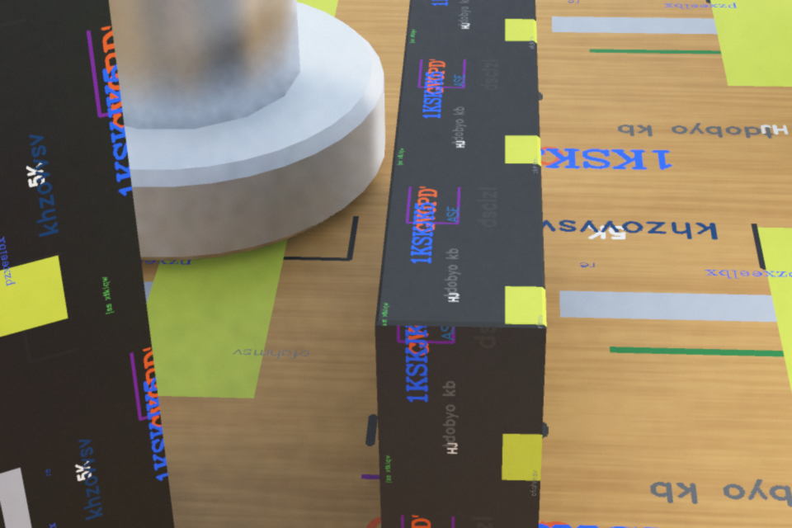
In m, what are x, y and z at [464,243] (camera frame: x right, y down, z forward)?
(0.016, -0.005, 0.394)

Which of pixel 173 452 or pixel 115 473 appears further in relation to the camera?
pixel 173 452

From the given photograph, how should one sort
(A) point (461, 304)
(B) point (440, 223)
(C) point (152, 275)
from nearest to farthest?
(A) point (461, 304) < (B) point (440, 223) < (C) point (152, 275)

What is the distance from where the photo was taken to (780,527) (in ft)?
1.47

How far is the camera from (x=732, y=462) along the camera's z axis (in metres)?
0.47

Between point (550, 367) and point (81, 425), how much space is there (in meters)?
0.17

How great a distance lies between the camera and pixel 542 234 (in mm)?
397

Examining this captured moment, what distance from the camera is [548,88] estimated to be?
652mm

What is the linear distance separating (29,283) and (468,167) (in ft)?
0.39

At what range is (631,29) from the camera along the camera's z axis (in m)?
0.69

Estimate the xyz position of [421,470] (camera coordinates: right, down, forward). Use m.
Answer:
(0.006, 0.048, 0.392)

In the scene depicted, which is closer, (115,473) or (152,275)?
(115,473)

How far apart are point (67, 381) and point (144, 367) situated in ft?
0.06

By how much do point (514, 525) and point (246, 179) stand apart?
18.4cm

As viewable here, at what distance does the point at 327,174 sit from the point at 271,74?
3.9cm

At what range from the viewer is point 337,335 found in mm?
522

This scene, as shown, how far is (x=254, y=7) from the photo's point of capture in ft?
1.80

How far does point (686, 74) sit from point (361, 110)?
15.4 cm

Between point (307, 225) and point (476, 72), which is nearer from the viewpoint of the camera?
point (476, 72)

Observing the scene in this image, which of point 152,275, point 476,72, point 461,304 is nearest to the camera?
point 461,304

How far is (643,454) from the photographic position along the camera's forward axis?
1.553ft

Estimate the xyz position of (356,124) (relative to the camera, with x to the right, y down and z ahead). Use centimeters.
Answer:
(-1.3, -4.7, 56.8)

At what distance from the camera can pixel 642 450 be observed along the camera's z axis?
0.47 m
